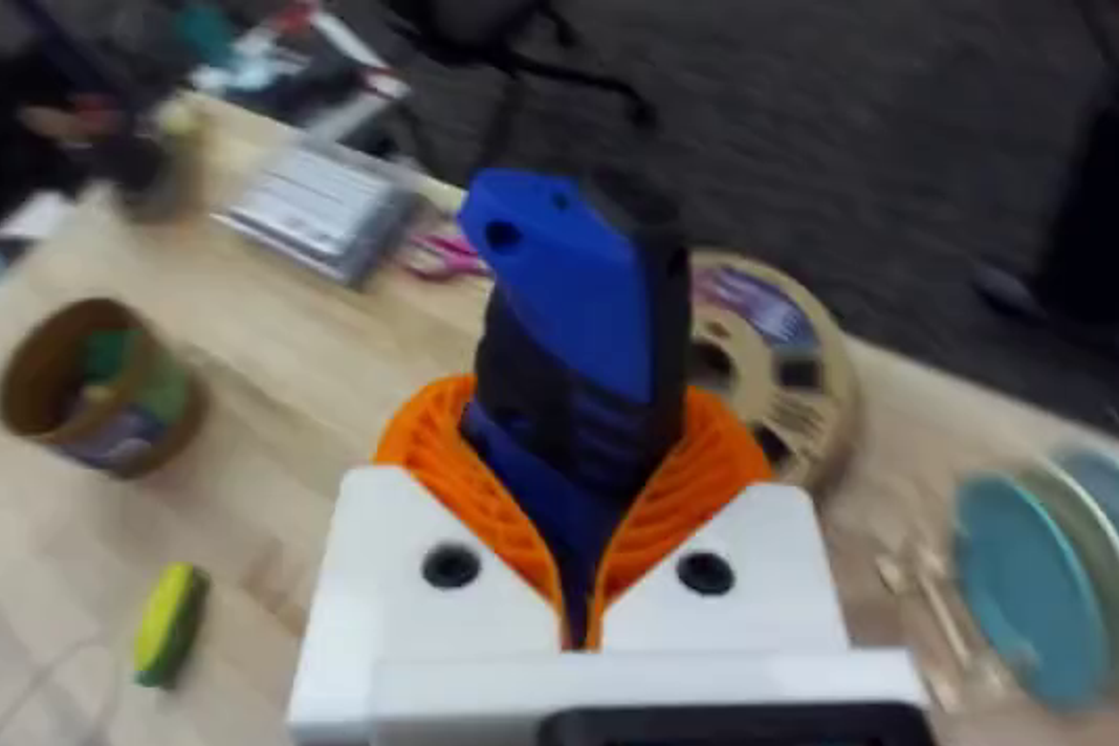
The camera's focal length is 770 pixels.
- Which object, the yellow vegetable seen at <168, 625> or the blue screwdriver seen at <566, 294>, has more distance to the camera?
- the yellow vegetable
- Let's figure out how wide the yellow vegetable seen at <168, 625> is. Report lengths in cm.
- 4.3 centimetres
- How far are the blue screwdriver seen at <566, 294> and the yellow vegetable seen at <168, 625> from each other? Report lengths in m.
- 0.551 metres
